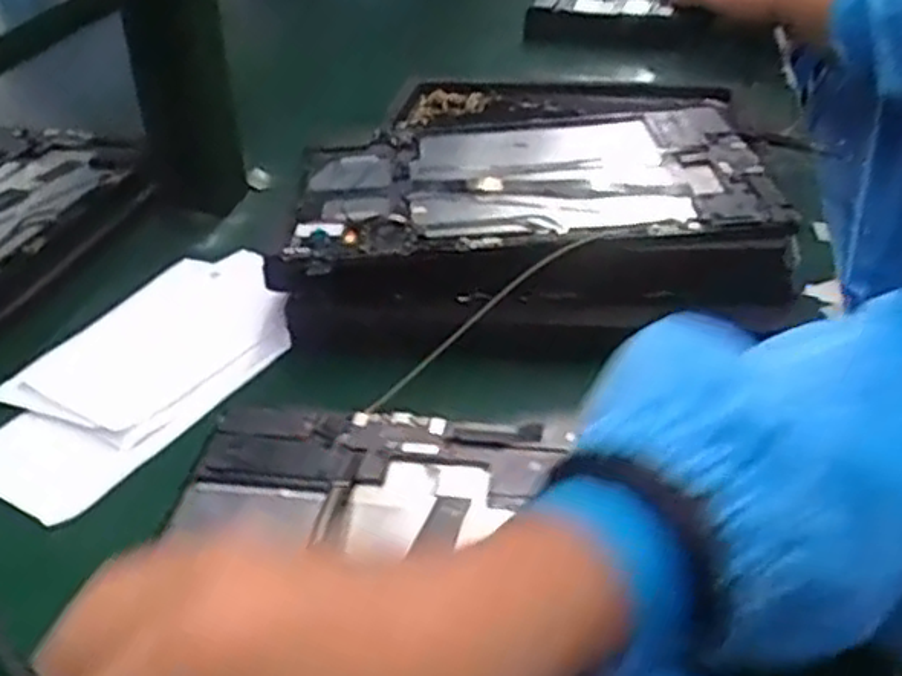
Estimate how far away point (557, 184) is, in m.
0.50
